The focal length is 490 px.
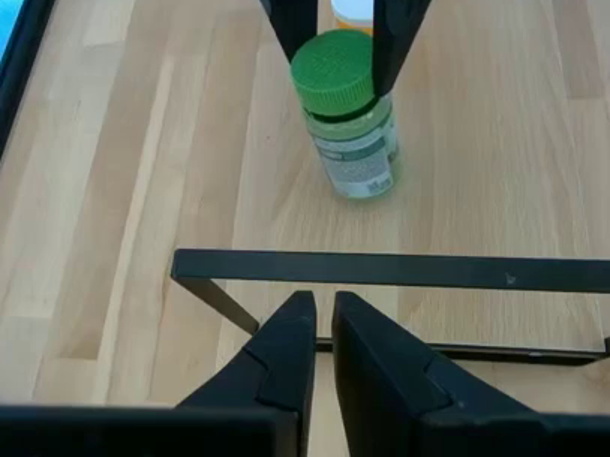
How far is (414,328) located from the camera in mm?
290

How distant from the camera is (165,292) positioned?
37.1 cm

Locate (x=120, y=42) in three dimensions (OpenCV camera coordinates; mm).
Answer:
(-188, -189, 484)

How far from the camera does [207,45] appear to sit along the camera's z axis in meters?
0.464

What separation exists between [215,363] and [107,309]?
10.0 cm

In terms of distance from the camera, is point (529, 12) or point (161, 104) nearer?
point (529, 12)

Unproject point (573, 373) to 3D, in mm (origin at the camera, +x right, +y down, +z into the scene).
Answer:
(167, 91, 309)

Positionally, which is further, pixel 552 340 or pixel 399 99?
pixel 399 99

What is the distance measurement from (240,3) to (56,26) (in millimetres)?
207

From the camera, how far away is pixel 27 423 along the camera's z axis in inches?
1.31

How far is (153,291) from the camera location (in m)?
0.373

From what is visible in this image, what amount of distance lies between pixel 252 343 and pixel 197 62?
1.414 ft

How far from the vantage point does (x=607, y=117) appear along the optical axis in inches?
14.69

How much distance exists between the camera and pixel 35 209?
1.375ft

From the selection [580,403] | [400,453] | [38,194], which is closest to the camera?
[400,453]

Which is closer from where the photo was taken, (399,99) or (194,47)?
(399,99)

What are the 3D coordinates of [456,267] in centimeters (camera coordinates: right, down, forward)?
(5.1, 1.3, 16.6)

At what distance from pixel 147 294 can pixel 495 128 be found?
281 millimetres

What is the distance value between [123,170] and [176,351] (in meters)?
0.171

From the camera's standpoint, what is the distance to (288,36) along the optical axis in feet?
0.805

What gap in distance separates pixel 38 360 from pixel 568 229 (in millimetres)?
385

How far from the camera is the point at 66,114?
18.00 inches

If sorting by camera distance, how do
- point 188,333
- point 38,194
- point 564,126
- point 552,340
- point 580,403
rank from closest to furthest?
1. point 552,340
2. point 580,403
3. point 564,126
4. point 188,333
5. point 38,194
